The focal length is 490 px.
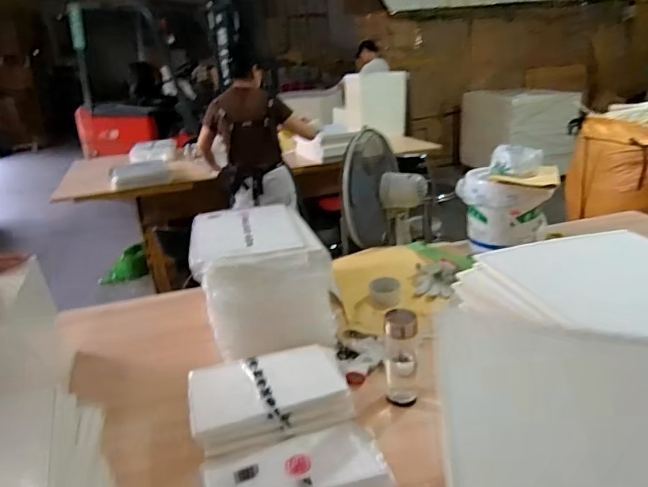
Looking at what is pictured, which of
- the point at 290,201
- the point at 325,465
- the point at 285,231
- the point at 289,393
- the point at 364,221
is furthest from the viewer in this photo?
the point at 290,201

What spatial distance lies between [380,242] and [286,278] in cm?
73.5

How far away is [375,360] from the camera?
1094mm

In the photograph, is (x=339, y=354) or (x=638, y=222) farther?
(x=638, y=222)

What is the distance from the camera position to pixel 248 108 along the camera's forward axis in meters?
2.56

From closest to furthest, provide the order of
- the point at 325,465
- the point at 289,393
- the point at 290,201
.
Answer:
the point at 325,465 < the point at 289,393 < the point at 290,201

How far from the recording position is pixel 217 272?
3.513 ft

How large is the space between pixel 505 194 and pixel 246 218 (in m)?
0.77

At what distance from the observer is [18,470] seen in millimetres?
503

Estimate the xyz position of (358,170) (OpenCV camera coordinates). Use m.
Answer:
(0.118, -0.250, 1.665)

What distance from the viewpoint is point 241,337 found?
111.6 centimetres

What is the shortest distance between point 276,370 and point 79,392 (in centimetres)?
44.2

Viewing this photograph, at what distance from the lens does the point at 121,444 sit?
91.0cm

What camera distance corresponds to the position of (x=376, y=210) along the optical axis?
5.664 ft

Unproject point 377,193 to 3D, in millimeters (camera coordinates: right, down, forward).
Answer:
(193, -179, 1749)

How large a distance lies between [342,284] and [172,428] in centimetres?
62.8

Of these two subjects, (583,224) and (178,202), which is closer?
(583,224)

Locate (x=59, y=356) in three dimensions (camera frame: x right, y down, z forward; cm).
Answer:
(-64.6, 27.5, 119.0)

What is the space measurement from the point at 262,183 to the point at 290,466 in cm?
193.2

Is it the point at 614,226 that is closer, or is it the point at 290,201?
the point at 614,226

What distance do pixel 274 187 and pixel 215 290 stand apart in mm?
1584

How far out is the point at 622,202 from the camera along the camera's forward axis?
218.4 centimetres

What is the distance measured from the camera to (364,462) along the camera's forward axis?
2.731ft
